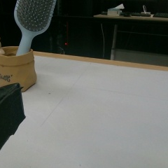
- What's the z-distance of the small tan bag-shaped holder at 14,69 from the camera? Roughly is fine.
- The camera is 29 cm from the small tan bag-shaped holder at 14,69.
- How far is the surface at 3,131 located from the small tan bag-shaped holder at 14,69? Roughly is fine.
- Around 24 cm.
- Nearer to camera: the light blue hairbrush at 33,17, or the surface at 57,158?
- The surface at 57,158, it seems.
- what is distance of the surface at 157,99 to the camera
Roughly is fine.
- It's roughly 29 cm from the lens.
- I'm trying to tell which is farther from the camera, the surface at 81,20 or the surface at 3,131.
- The surface at 81,20 is further away.
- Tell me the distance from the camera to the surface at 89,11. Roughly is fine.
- Its depth is about 158 cm.
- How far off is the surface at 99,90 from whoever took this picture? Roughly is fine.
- 32 cm or so.
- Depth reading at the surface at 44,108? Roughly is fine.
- It's 27 cm away.
